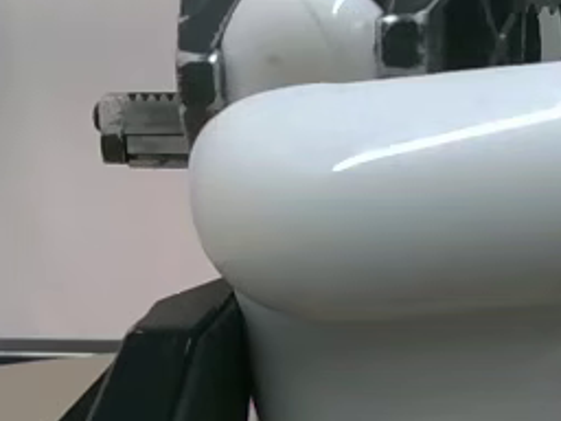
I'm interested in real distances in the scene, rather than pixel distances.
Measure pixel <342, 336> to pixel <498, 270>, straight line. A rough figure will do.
around 0.02 metres

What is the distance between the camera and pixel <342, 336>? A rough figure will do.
around 0.09 metres

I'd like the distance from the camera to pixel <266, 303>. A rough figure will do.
around 0.08 metres

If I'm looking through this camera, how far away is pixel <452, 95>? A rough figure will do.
around 0.08 metres

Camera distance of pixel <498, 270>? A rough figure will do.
around 0.08 metres

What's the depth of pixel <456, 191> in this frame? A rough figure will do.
around 0.07 metres

